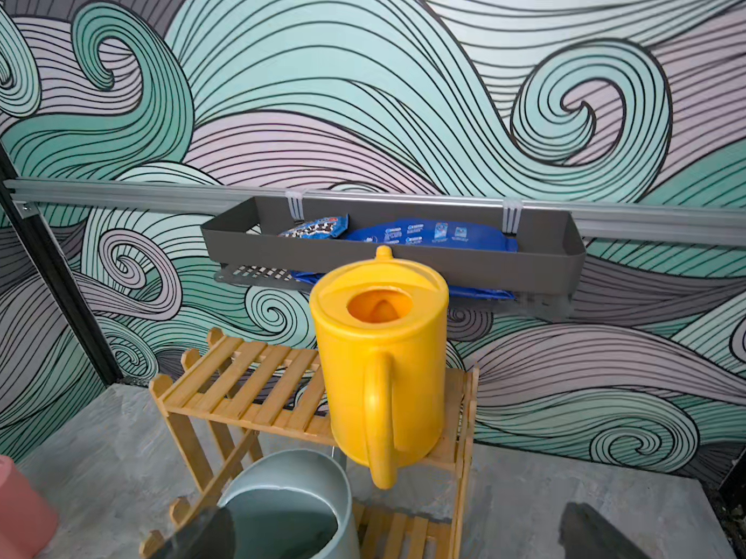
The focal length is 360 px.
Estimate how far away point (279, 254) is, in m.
0.38
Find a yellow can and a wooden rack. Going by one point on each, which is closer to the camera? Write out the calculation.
Yellow can: pixel (378, 303), depth ≈ 25.8 cm
Wooden rack: pixel (213, 393), depth ≈ 35.0 cm
Depths: 25.8 < 35.0
Answer: yellow can
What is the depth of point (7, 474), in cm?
46.8
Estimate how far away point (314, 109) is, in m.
0.46
